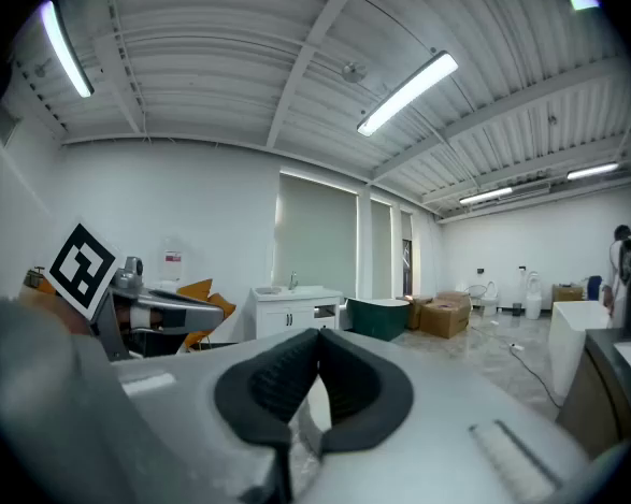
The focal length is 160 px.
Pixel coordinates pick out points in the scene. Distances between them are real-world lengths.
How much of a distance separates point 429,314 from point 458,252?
2547 mm

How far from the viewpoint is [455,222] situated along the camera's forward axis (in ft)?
11.74

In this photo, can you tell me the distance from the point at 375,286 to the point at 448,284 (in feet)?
8.45

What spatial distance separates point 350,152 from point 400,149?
0.74 m

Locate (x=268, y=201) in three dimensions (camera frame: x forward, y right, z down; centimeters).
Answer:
(205.6, -62.3, -66.5)

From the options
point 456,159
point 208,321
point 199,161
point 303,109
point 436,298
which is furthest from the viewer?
point 436,298

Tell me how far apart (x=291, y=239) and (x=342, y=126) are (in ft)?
5.35

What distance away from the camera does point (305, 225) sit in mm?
2382

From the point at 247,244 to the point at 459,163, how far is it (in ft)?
11.46

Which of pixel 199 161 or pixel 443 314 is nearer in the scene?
pixel 199 161

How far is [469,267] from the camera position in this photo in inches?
124.73

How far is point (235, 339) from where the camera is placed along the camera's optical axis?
1742 millimetres

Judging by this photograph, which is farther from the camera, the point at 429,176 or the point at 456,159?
the point at 429,176

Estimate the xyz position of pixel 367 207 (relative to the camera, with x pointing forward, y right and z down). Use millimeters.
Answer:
(2783, 920, -790)

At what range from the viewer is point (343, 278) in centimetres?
259.4

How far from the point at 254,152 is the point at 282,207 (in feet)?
2.96

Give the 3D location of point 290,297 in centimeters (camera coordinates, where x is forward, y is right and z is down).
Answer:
(159.6, -24.9, 45.3)

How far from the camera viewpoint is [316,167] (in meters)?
2.40

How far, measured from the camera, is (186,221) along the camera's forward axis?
1615 mm

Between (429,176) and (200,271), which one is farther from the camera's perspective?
(429,176)

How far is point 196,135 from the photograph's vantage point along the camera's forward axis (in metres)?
1.51

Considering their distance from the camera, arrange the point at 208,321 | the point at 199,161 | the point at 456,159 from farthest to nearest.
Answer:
1. the point at 456,159
2. the point at 199,161
3. the point at 208,321

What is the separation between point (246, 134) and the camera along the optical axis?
69.11 inches
